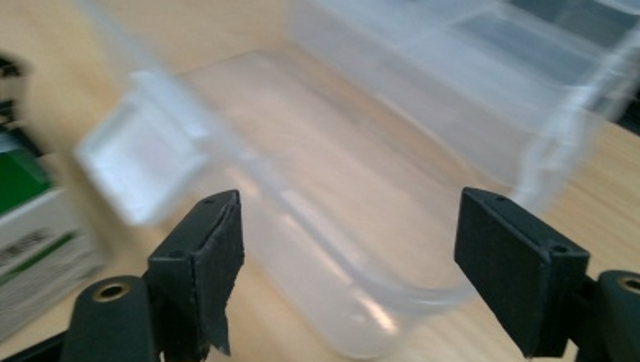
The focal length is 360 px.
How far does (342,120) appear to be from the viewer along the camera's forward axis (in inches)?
13.26

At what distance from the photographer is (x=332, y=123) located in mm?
333

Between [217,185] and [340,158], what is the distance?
0.341 feet

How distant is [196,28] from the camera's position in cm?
41.4

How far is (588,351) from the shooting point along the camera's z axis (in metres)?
0.063

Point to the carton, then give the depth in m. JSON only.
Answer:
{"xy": [7, 203], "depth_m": 0.160}

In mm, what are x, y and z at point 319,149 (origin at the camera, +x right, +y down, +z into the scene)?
(-1, -27, 309)

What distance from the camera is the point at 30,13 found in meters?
0.392

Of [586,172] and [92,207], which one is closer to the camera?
[92,207]

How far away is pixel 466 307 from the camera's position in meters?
0.233

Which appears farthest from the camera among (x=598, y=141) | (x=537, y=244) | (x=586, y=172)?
(x=598, y=141)

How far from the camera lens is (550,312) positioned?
67 millimetres

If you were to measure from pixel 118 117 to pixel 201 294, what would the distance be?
144 mm

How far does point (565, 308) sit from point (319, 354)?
16.2 cm

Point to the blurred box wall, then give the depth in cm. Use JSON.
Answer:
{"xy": [384, 298], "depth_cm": 22.9}

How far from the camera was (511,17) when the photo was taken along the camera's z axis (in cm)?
48.4

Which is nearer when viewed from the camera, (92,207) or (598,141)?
(92,207)

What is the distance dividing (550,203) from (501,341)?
142mm

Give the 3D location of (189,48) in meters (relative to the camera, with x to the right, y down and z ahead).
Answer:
(-0.140, -0.143, 0.386)
